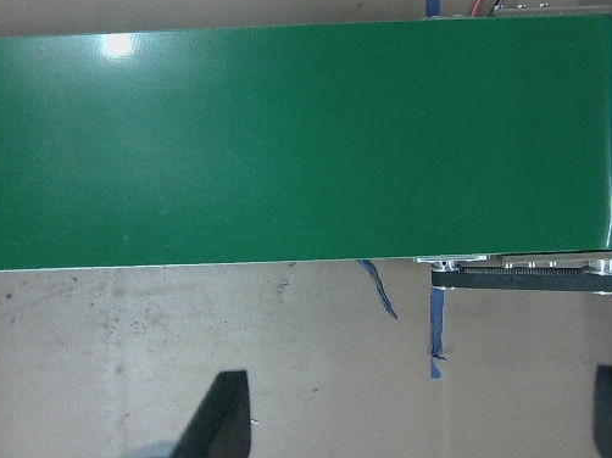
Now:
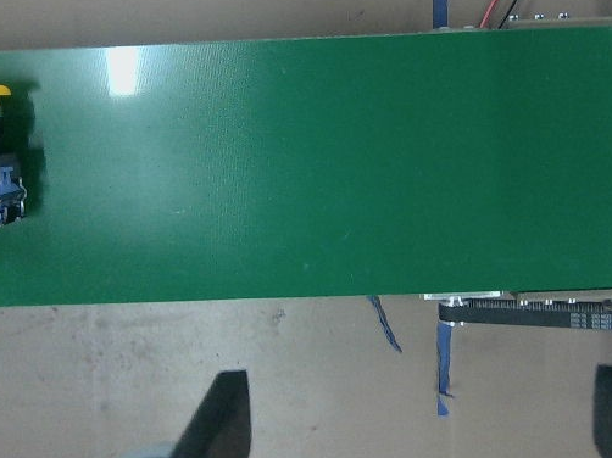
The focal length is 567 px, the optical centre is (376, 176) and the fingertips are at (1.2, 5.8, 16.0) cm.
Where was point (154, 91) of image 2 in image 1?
[163, 74]
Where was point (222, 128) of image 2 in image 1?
[227, 107]
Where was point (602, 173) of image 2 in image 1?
[580, 148]
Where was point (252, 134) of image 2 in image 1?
[256, 112]
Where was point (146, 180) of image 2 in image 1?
[154, 155]
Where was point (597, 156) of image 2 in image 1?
[576, 132]
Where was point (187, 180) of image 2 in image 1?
[193, 154]
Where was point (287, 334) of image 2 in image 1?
[290, 302]
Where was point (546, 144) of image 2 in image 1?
[529, 121]
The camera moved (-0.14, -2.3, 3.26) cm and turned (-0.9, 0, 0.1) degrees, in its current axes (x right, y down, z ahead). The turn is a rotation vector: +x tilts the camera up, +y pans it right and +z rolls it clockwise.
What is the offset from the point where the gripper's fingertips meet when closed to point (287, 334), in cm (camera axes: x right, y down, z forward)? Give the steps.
Same point in image 1: (290, 302)
Lens distortion: small
Corrected for the turn = (290, 302) rotated by (0.9, 0, -0.1) degrees = (291, 293)
Parallax in y = 293 - 334 = -41 px
Pixels from centre = 293 - 176 = 117 px
Depth = (focal length * move down - pixels from centre * move ahead) / parallax = (567 * (-2.3) - 117 * 3.26) / (-41) = (-1304.1 - 381.42) / (-41) = -1685.52 / (-41) = 41.1 cm
Right of the camera = (x - centre x) * depth / focal length = (287 - 376) * 41.1 / 567 = -6.5 cm
Down from the camera = (y - centre y) * depth / focal length = (334 - 176) * 41.1 / 567 = 11.5 cm
Offset = (right, down, depth) - fingertips = (-6.5, 11.5, 41.1) - (1.2, 5.8, 16.0) = (-7.7, 5.7, 25.1) cm
Between the fingers? no
